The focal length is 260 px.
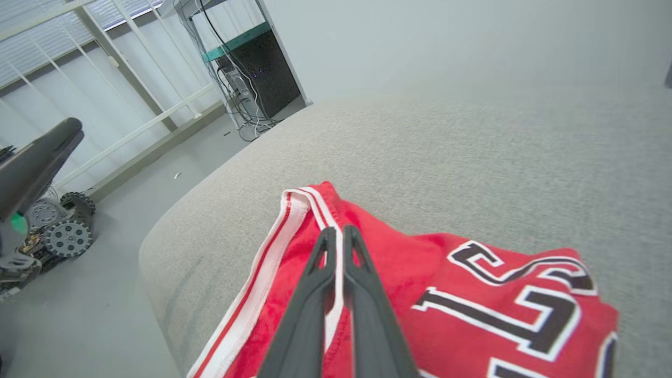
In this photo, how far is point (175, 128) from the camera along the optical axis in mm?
1919

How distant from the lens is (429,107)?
0.36m

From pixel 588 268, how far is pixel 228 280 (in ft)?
0.88

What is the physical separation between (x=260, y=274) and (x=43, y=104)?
2174 mm

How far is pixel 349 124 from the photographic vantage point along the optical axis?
1.359 ft

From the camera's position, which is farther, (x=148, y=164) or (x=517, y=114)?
(x=148, y=164)

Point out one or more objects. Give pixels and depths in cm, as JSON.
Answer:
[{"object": "red cloth", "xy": [400, 258], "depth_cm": 13.8}]

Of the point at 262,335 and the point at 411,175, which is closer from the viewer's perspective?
the point at 262,335

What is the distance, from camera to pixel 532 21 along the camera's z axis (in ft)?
1.48

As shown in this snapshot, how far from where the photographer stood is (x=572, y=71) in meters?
0.46

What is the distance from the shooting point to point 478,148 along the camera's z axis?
248 mm

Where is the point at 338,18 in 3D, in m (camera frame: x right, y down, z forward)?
(0.007, -0.459, 0.698)

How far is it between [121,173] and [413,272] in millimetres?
2180

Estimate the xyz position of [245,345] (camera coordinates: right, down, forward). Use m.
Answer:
(-0.058, 0.101, 0.166)

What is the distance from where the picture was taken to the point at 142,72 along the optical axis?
1.70m

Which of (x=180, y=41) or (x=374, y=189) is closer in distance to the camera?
(x=374, y=189)

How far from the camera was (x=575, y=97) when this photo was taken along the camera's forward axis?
267mm

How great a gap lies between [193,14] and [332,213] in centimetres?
137.2
